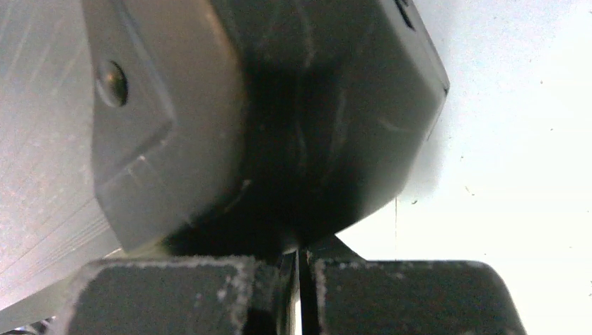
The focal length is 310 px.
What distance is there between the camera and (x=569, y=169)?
99mm

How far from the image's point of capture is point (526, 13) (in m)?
0.09

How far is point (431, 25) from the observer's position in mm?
106

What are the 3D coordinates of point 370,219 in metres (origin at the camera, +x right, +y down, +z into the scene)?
(0.034, 0.024, 0.139)

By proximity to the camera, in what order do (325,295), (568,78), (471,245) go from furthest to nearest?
(471,245), (568,78), (325,295)

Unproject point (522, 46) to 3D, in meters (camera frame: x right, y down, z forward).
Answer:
(0.073, -0.039, 0.096)

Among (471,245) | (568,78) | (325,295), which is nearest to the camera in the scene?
(325,295)

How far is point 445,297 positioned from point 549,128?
99mm

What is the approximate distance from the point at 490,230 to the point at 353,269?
0.11m

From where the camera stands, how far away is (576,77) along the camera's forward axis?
92 millimetres

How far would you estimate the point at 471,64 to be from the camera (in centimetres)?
10.4

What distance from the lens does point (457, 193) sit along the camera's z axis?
0.386ft

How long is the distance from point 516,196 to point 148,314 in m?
0.12

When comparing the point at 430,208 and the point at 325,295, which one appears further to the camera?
the point at 430,208

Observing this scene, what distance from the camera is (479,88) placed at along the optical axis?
0.343 feet

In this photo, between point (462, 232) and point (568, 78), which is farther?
point (462, 232)

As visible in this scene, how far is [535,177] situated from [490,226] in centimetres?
2.4

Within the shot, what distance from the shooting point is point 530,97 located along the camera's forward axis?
0.10 m

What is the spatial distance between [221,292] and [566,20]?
0.394 ft

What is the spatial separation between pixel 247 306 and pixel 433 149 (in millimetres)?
106

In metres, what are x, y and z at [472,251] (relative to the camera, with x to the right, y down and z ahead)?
(0.071, 0.034, 0.121)

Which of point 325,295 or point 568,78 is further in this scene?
point 568,78

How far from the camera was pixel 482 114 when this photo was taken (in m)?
0.11
